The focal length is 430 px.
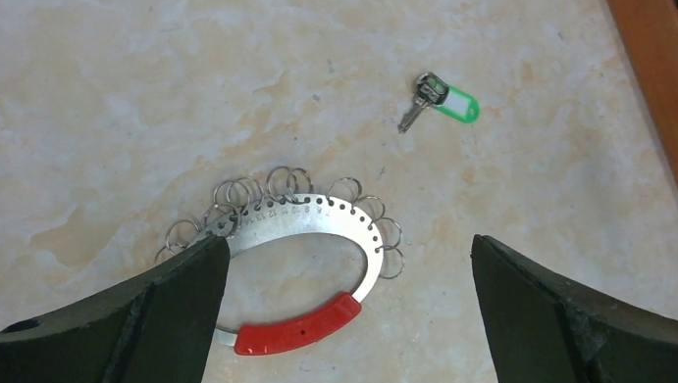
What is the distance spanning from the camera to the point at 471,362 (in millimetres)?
303

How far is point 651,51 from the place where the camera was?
37.5cm

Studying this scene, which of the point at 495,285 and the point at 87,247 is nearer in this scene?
the point at 495,285

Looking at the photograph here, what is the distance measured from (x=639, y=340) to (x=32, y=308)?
0.876 feet

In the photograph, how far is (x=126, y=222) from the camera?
24.5cm

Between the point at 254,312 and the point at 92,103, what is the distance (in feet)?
0.511

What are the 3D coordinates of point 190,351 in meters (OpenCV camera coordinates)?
(-0.040, 0.043, 0.116)

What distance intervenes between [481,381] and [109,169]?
11.22 inches

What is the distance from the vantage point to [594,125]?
1.213ft

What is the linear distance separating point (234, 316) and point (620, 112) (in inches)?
14.91

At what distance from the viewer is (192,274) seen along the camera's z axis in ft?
0.382

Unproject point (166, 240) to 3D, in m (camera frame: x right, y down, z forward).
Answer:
(-0.098, 0.028, 0.243)

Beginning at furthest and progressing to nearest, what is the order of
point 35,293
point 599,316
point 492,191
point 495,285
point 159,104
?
point 492,191
point 159,104
point 35,293
point 495,285
point 599,316

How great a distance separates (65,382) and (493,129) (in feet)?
1.065

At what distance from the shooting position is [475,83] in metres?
0.334

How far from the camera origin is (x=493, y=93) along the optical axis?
13.33 inches

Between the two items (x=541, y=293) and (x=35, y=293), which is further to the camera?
(x=35, y=293)

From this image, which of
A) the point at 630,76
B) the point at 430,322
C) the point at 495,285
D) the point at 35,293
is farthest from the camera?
the point at 630,76

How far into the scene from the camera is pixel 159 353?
0.320 feet

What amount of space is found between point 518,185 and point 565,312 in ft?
0.894

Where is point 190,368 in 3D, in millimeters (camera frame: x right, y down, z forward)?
(-40, 48, 117)

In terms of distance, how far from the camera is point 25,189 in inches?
9.11

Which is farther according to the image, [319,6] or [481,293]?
[319,6]
